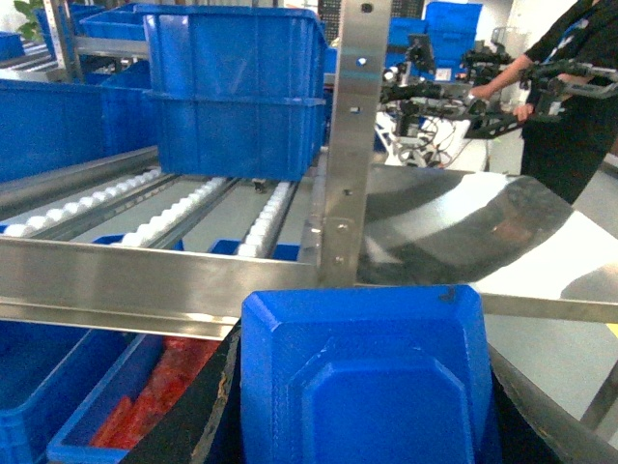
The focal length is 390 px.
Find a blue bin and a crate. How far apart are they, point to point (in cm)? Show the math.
Blue bin: at (370, 374), depth ≈ 6.3 cm
Crate: at (59, 384), depth ≈ 75.7 cm
Difference across the image ≈ 57.6 cm
Depth difference = 75.7 - 6.3 = 69.4 cm
Total distance = √(difference across the image² + depth difference²) = √(57.6² + 69.4²) = 90.2 cm
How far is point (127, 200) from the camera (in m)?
0.711
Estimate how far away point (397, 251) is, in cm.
69.9
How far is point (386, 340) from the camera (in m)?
0.064
